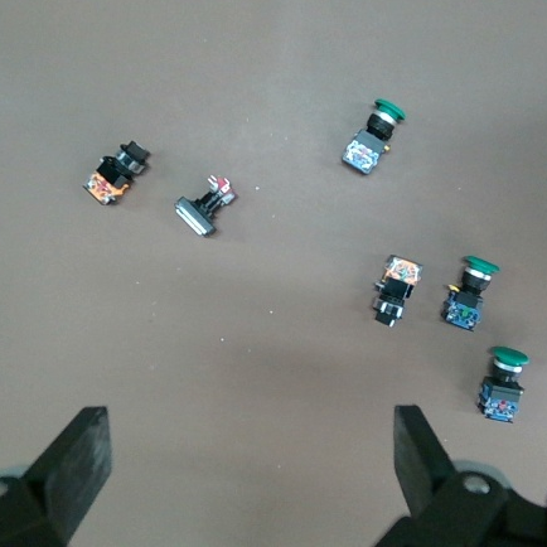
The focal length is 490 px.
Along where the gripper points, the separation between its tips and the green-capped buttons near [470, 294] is 37 cm.
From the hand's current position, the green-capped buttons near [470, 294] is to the right.
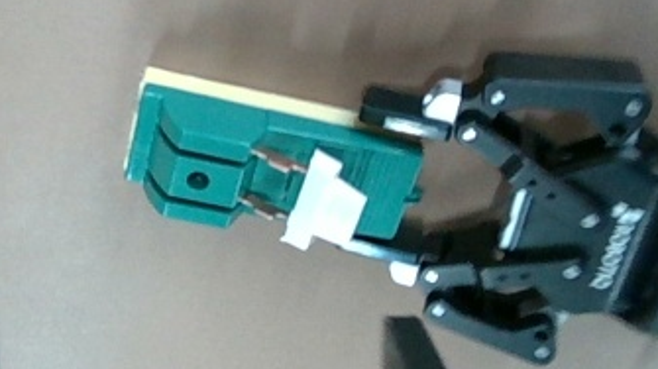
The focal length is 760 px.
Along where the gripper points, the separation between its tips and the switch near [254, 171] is 14 cm.
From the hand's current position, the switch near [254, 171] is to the right.
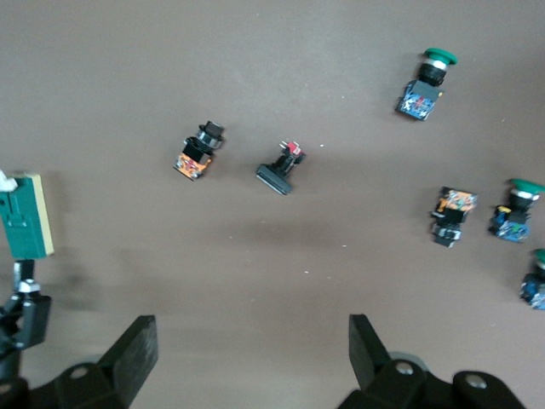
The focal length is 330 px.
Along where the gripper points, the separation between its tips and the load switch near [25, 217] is 30 cm.
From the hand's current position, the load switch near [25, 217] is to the left.
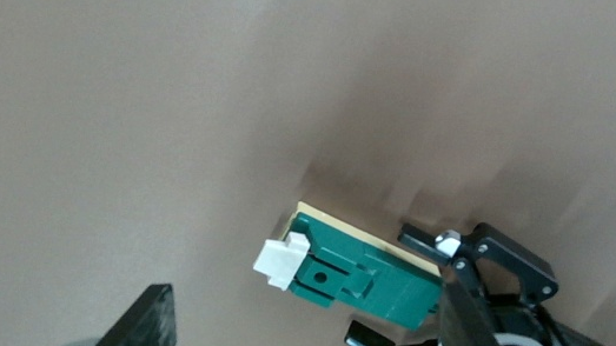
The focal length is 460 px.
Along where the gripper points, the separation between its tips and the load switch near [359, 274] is 15 cm.
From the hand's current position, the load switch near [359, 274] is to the right.
